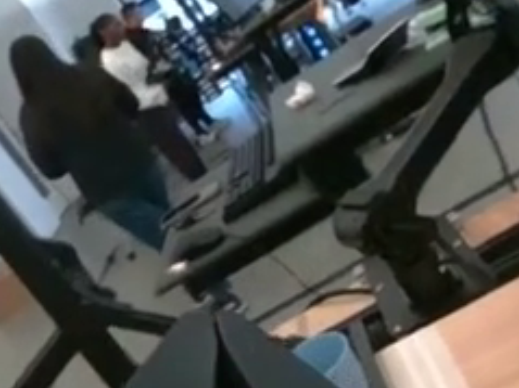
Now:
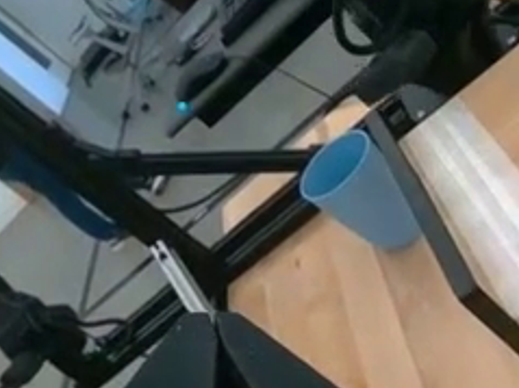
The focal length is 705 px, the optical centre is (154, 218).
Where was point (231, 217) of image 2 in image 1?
hidden
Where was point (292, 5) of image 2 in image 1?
[293, 200]
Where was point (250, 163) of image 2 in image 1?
hidden
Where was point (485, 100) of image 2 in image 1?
[457, 334]
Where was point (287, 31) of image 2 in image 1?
[285, 222]
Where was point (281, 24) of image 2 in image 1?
[280, 215]
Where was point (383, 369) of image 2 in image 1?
out of view
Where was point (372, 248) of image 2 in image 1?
out of view
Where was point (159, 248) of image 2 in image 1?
out of view
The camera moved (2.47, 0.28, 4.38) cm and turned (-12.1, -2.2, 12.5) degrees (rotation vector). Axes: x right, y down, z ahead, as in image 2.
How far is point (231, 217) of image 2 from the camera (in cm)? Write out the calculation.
Same point in image 1: hidden, so can't triangulate
Estimated depth ≈ 94.1 cm
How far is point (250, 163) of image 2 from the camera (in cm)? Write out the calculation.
Same point in image 1: hidden, so can't triangulate
Estimated depth ≈ 78.6 cm
